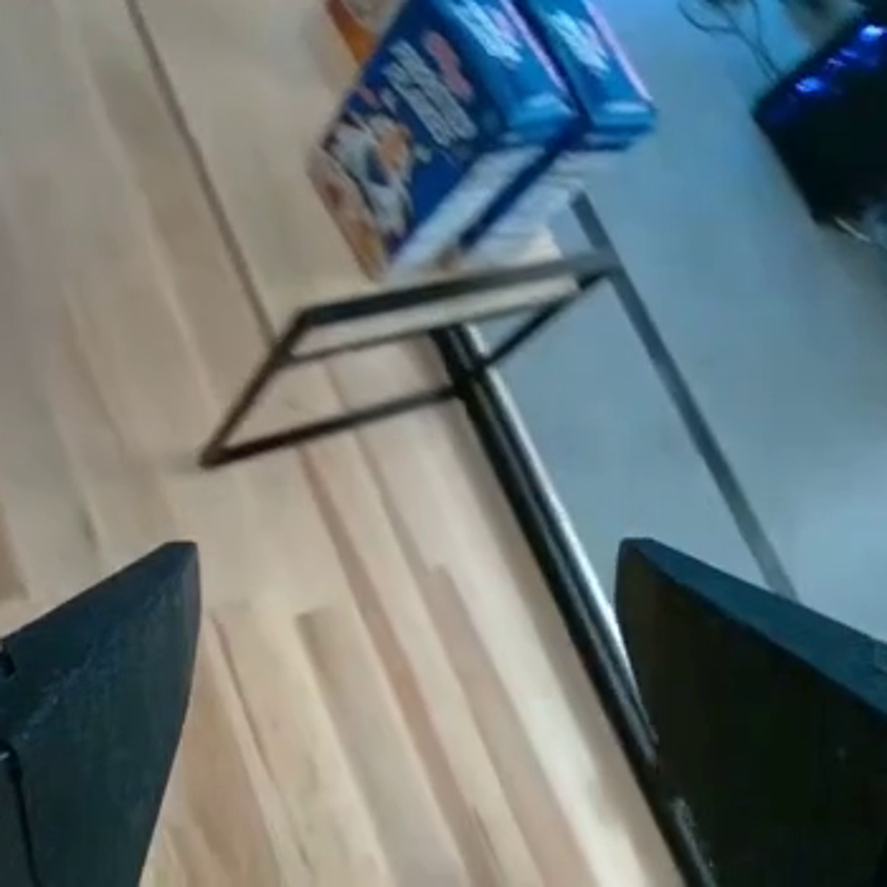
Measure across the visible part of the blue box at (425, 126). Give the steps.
True size ≈ 12.6 cm
Edges: (336, 220), (523, 24)
Apparent size = √((523 − 336)² + (220 − 24)²) = 271 px
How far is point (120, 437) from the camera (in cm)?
48.6
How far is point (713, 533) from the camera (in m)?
1.910
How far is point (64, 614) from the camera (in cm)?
8.2
